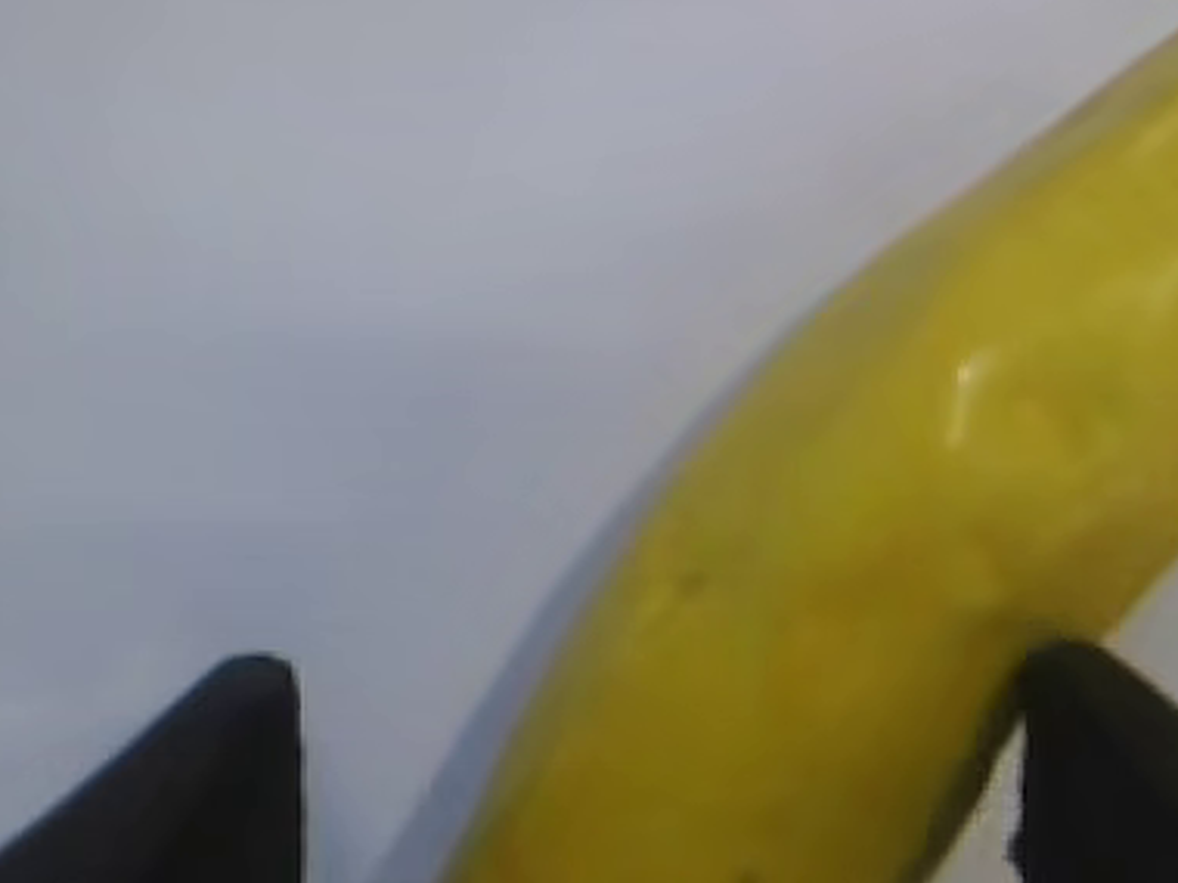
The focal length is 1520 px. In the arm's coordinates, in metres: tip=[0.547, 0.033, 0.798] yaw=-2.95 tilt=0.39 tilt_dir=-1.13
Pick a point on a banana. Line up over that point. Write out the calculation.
Banana: at (1176, 302)
Spot straight below the gripper: (660, 762)
Error right in the picture ≈ 0.037 m
Error up in the picture ≈ 0.036 m
Picture right, in the arm's axes = (cos(yaw), sin(yaw)) = (cos(-2.95), sin(-2.95)) = (-0.982, -0.190)
Picture up, in the arm's axes = (-sin(yaw), cos(yaw)) = (0.190, -0.982)
Move = error right × picture right + error up × picture up = 0.037 × (-0.982, -0.190) + 0.036 × (0.190, -0.982) = (-0.029, -0.042) m
Target = tip + move = (0.547, 0.033) + (-0.029, -0.042) = (0.518, -0.009) m
Distance to move = √((-0.029)² + (-0.042)²) = 0.051 m
Lined up to begin with (within 0.02 m)? 0.051 ≥ 0.02, so no
